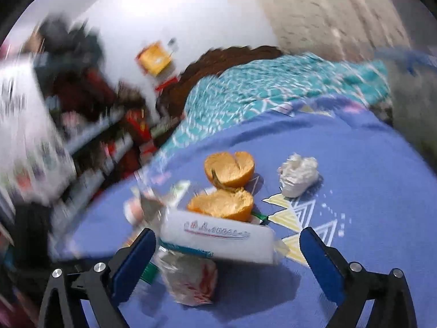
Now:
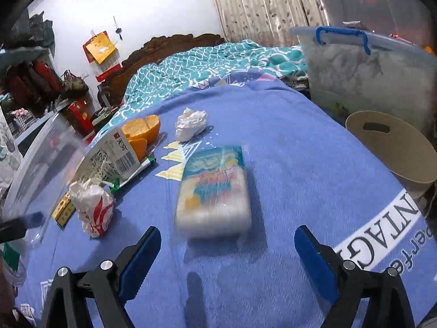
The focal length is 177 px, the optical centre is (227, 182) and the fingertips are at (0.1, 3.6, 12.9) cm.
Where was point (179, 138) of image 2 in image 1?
[287, 193]
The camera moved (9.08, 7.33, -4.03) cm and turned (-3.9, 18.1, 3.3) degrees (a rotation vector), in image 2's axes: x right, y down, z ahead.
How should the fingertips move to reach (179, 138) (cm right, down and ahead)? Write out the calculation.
Match in image 1: (287, 193)
Lens distortion: too large to triangulate
Estimated depth ≈ 29.6 cm
Right of the camera ≈ -8.4 cm
Down from the camera ≈ -7.7 cm
Offset = (right, down, depth) − fingertips = (-8.4, -7.7, 29.6) − (0.1, 3.6, 12.9) = (-8.5, -11.3, 16.7) cm
Would closing now pinch that exact spot? no
